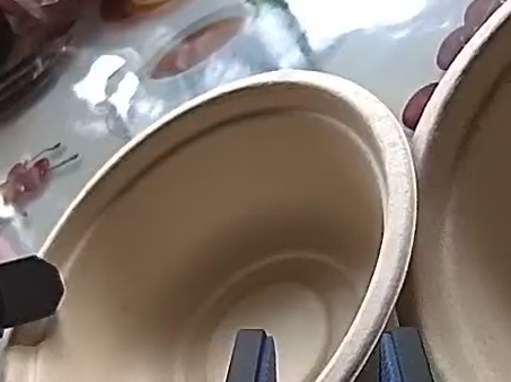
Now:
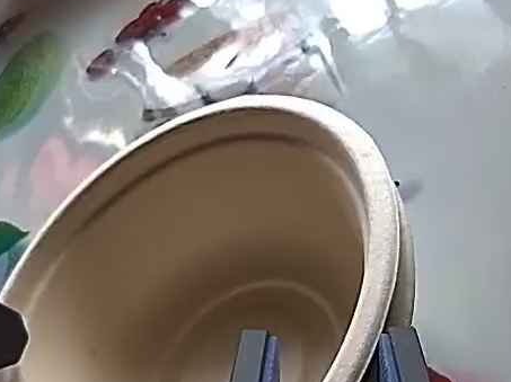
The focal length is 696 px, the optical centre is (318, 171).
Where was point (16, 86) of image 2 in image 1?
out of view
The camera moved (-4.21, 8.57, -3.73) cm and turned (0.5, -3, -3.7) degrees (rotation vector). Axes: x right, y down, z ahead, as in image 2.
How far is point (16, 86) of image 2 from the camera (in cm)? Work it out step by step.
In image 1: out of view, so can't triangulate
Depth ≈ 41.8 cm
